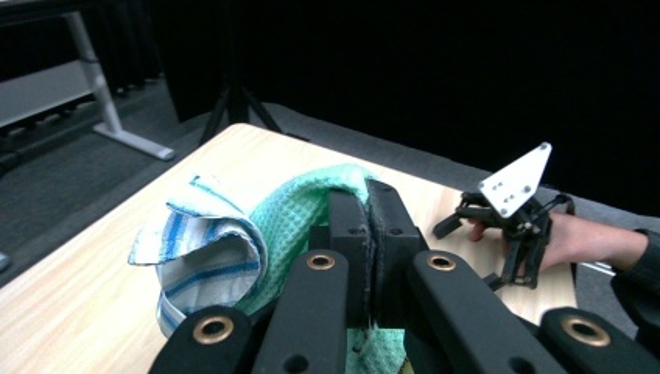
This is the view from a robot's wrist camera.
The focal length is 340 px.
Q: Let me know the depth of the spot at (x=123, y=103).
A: 198.5 cm.
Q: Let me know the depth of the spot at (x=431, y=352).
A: 6.5 cm.
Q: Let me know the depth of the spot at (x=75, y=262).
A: 39.3 cm.
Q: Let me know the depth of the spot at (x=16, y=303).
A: 35.2 cm.
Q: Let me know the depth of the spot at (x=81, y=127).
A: 175.6 cm.
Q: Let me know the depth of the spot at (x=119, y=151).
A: 162.3 cm.
